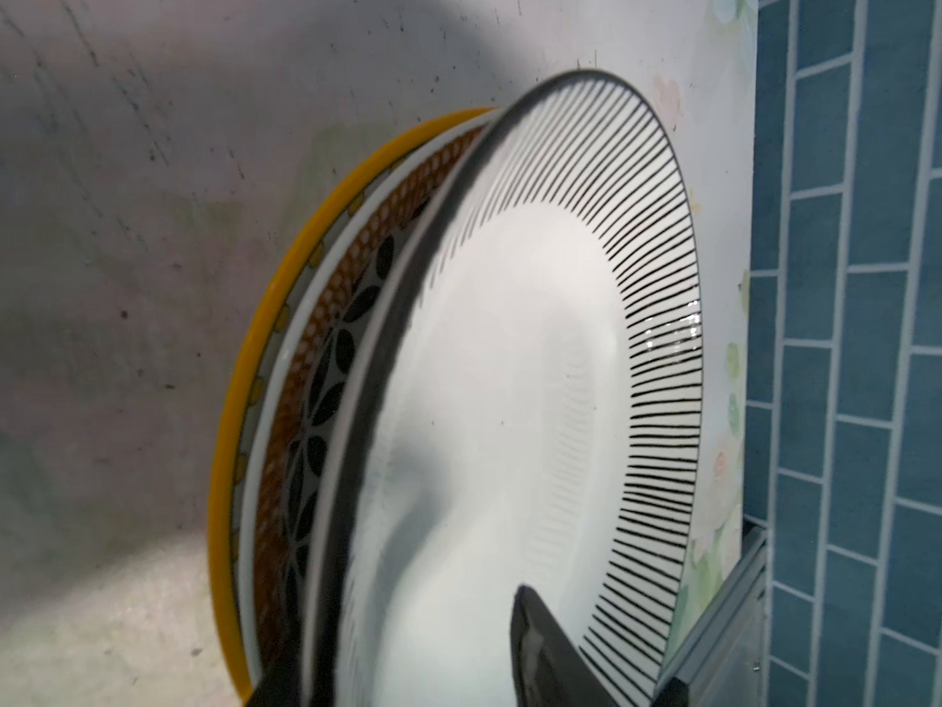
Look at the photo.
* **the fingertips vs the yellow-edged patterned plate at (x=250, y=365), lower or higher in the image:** lower
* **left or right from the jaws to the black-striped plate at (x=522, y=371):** right
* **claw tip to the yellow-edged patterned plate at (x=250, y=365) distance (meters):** 0.060
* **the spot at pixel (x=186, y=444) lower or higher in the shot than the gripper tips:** higher
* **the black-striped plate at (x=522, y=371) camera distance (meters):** 0.145
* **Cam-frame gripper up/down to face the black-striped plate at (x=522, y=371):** up
